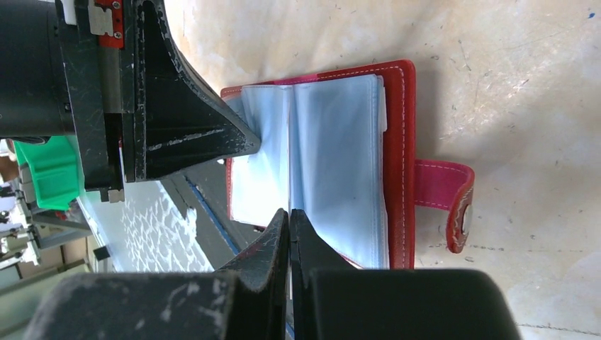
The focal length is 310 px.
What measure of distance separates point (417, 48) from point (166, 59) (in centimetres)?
11.1

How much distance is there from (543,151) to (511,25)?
0.047 meters

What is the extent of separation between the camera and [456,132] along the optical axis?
0.130 m

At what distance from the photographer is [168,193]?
0.347 metres

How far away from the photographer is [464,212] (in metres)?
0.127

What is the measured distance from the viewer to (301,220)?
0.124 meters

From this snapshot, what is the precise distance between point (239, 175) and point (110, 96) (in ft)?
0.373

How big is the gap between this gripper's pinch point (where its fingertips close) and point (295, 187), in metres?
0.040

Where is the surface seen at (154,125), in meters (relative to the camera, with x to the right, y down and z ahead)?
(-0.077, -0.025, 0.161)

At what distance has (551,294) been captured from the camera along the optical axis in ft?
0.394

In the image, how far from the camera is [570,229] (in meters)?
0.111

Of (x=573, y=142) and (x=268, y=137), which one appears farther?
(x=268, y=137)

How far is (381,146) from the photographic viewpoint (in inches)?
5.53

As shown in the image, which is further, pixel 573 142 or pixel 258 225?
pixel 258 225

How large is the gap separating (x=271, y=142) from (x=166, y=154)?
0.208 ft

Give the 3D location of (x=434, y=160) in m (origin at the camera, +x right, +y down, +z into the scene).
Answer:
(0.060, -0.005, 0.137)

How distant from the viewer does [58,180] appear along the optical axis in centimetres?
65.5

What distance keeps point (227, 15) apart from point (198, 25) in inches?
1.59

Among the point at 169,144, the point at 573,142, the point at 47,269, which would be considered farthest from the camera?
the point at 47,269

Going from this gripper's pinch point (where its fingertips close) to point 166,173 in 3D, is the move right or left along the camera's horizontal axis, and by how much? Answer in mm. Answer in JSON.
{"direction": "left", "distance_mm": 74}

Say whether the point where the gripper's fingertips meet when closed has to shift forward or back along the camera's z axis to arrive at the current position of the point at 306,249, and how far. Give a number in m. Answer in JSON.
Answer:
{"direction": "back", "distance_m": 0.056}

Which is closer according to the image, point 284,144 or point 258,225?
point 284,144

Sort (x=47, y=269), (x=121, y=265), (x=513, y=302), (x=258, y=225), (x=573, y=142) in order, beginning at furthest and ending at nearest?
(x=47, y=269) → (x=121, y=265) → (x=258, y=225) → (x=513, y=302) → (x=573, y=142)

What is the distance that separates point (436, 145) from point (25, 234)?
3.579m

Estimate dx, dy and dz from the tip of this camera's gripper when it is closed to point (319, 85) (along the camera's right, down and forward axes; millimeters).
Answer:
(14, -66, 12)

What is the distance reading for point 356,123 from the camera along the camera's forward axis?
5.78 inches

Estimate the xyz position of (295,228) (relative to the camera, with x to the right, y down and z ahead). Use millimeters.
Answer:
(-2, 21, 116)
